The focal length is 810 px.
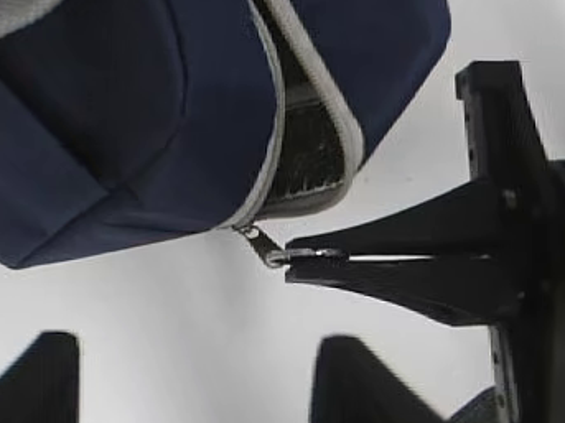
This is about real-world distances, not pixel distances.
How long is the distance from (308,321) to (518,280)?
0.696 feet

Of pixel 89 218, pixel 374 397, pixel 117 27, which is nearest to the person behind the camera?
pixel 374 397

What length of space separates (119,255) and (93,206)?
0.153m

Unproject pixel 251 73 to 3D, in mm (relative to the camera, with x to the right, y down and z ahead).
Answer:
(-9, -42, 244)

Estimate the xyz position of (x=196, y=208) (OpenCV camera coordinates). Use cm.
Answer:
(-2.8, -0.1, 26.8)

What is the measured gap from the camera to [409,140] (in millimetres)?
532

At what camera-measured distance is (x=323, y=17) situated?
27.8cm

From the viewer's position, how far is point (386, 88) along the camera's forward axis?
285 millimetres

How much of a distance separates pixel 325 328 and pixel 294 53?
0.838 feet

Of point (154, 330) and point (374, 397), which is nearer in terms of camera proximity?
point (374, 397)

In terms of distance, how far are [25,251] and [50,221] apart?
0.044 m

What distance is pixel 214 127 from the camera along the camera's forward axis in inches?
9.52

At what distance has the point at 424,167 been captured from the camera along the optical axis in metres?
0.534

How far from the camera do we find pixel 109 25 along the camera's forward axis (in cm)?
23.2

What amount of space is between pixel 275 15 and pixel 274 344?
10.00 inches

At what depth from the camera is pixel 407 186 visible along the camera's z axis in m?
0.526

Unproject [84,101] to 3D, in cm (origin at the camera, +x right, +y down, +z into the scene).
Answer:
(-6.4, -3.6, 25.5)

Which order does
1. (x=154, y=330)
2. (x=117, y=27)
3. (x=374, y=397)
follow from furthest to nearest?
(x=154, y=330), (x=117, y=27), (x=374, y=397)

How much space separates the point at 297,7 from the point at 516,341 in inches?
5.28

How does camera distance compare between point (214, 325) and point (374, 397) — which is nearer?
point (374, 397)

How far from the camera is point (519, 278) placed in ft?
0.928

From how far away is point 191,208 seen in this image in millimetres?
267

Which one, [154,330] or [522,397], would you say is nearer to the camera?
[522,397]
